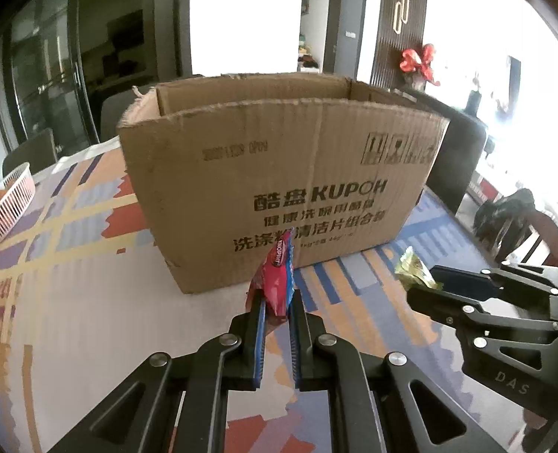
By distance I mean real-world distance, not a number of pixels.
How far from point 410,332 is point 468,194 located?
200.5 centimetres

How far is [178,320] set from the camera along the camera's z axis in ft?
0.554

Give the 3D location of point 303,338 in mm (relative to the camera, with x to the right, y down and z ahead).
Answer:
(9, 40, 75)

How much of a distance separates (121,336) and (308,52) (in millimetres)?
4059

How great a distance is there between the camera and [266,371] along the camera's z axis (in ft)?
0.477

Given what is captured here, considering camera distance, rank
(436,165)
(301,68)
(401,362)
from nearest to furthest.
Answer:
(401,362) < (436,165) < (301,68)

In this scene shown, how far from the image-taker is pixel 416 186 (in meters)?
0.176

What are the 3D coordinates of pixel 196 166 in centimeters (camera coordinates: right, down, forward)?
(-4.1, -3.0, 10.6)

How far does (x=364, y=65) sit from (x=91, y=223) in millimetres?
2719

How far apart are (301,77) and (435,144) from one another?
15.6 centimetres

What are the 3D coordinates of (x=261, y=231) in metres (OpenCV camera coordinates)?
(-0.012, 0.003, 0.154)

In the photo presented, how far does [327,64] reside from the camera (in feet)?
8.925

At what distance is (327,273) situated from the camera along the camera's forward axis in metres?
0.211

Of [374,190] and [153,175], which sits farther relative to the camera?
[374,190]

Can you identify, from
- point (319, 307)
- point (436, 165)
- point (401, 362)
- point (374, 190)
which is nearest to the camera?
point (401, 362)

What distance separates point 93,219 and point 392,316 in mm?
389

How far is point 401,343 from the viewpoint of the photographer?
15.9cm

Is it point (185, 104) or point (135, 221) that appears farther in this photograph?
point (135, 221)

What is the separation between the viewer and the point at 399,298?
19.2cm

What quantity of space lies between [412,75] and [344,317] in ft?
9.078

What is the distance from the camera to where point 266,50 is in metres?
1.001

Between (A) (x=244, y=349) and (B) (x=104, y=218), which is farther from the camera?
(B) (x=104, y=218)

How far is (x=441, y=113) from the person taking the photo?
0.520 metres
